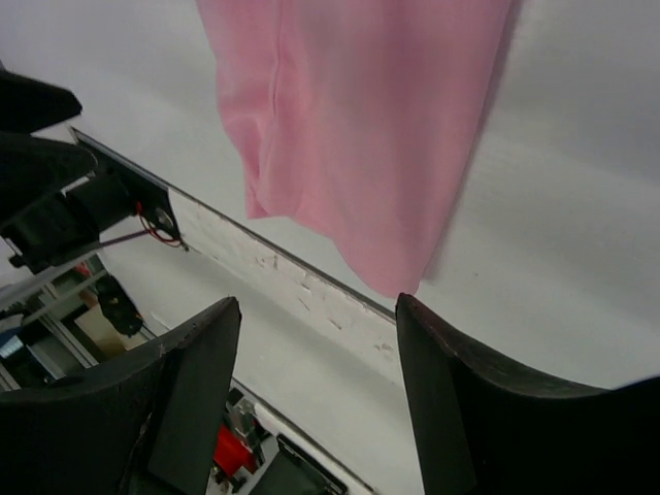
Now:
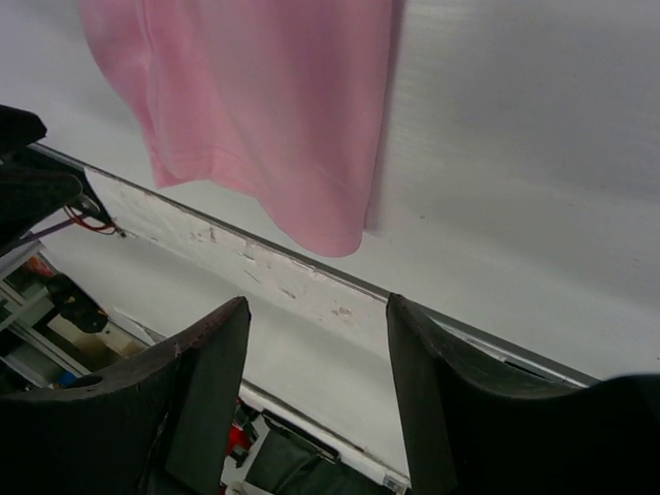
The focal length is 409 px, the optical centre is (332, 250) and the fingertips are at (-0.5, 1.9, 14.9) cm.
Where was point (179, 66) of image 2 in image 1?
[292, 128]
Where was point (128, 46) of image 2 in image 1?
[250, 106]
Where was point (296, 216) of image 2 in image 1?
[366, 259]
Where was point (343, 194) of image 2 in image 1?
[411, 246]
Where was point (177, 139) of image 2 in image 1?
[276, 184]
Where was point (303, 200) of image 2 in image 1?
[375, 247]
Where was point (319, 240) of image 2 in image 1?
[380, 282]
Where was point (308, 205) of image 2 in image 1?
[378, 252]
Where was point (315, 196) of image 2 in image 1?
[385, 245]
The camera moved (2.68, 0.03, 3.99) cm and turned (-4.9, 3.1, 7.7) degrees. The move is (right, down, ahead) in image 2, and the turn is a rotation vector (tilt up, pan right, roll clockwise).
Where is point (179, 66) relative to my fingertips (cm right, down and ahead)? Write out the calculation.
Same point in image 1: (292, 128)
Lens distortion: small
Corrected for the turn = (292, 128) rotated by (4.9, -3.1, -7.7) degrees = (249, 96)
Disparity in x = 249 − 179 = 70 px
Pixels from centre = 249 − 332 = -83 px
Depth = (focal length × move right − pixels from centre × move ahead) ÷ disparity = (409 × 2.68 − (-83) × 3.99) ÷ 70 = (1096.12 − (-331.17)) ÷ 70 = 1427.29 ÷ 70 = 20.4 cm
Right of the camera = (x − centre x) × depth ÷ focal length = (179 − 332) × 20.4 ÷ 409 = -7.6 cm
Down from the camera = (y − centre y) × depth ÷ focal length = (66 − 250) × 20.4 ÷ 409 = -9.2 cm
Offset = (right, down, depth) − fingertips = (-7.6, -9.2, 20.4) − (-0.5, 1.9, 14.9) = (-7.1, -11.1, 5.5) cm
If I closed now, would that point be between the fingertips? no
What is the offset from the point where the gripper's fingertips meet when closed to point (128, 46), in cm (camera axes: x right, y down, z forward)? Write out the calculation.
Same point in image 1: (250, 106)
Lens distortion: small
Corrected for the turn = (250, 106) rotated by (4.9, -3.1, -7.7) degrees = (202, 78)
Disparity in x = 202 − 128 = 74 px
Pixels from centre = 202 − 332 = -130 px
Depth = (focal length × move right − pixels from centre × move ahead) ÷ disparity = (409 × 2.68 − (-130) × 3.99) ÷ 74 = (1096.12 − (-518.7)) ÷ 74 = 1614.82 ÷ 74 = 21.8 cm
Right of the camera ≈ -11.0 cm
Down from the camera ≈ -11.0 cm
Offset = (right, down, depth) − fingertips = (-11.0, -11.0, 21.8) − (-0.5, 1.9, 14.9) = (-10.5, -12.9, 6.9) cm
If I closed now, would that point be between the fingertips? no
